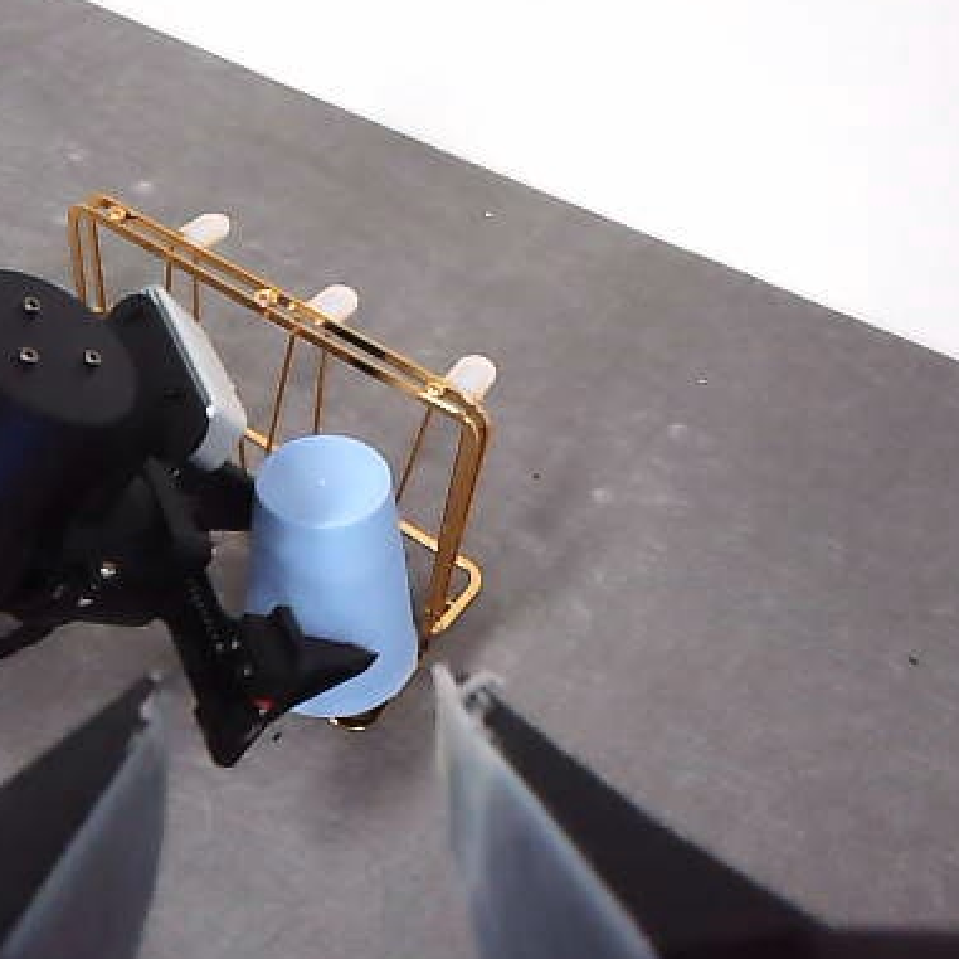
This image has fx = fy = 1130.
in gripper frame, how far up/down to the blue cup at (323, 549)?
4.1 inches down
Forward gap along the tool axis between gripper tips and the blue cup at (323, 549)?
11.2 inches
